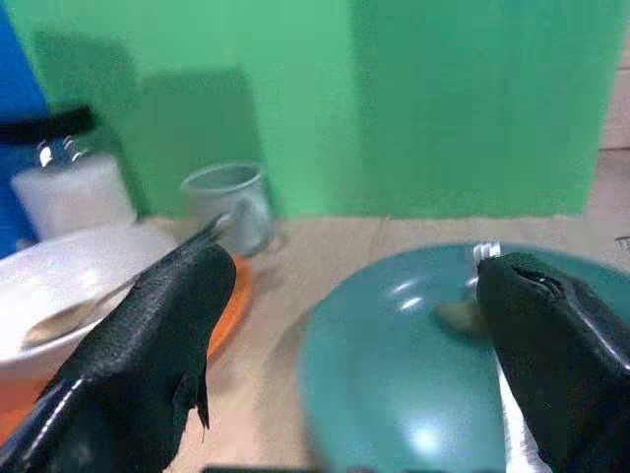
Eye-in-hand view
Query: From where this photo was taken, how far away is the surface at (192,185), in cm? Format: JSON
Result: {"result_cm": 42.1}
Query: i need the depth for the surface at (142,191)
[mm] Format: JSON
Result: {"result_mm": 517}
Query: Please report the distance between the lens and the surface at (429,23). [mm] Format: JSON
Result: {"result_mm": 358}
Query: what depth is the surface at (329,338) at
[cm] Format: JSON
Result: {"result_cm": 26.1}
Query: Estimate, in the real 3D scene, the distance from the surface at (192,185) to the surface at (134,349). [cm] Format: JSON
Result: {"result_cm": 38.0}
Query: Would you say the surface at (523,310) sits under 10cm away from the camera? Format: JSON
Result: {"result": true}
